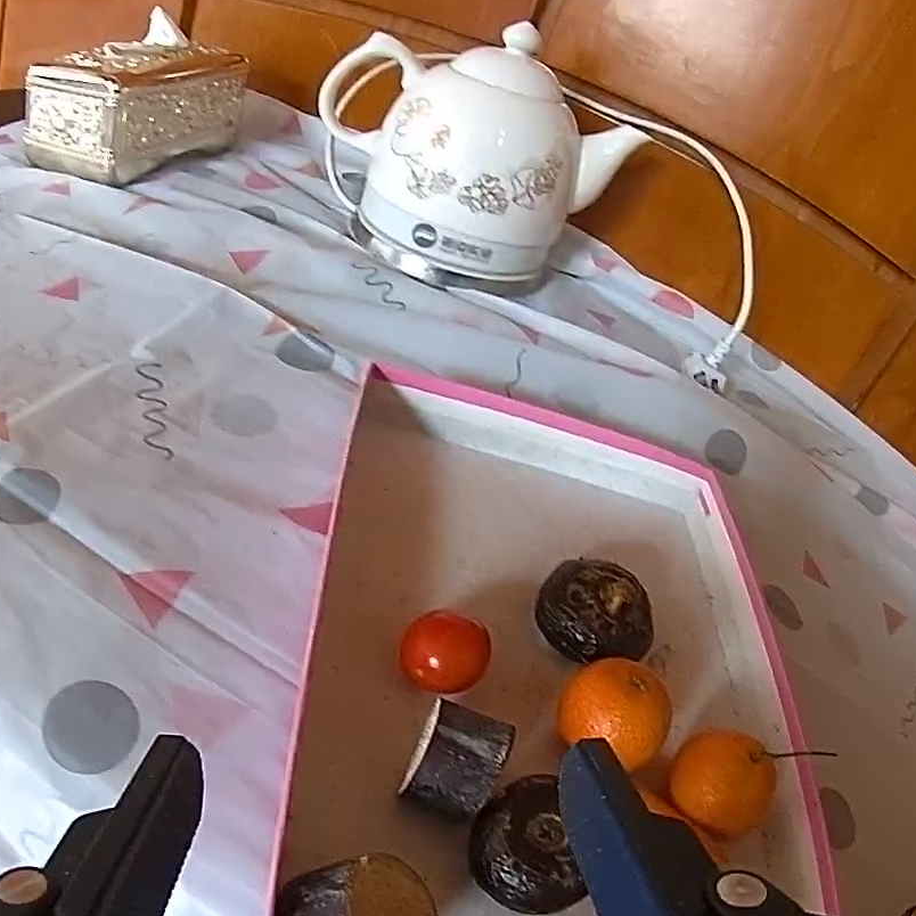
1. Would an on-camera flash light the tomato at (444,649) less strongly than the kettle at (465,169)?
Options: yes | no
no
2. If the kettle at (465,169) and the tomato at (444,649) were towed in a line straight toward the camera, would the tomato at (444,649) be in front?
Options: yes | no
yes
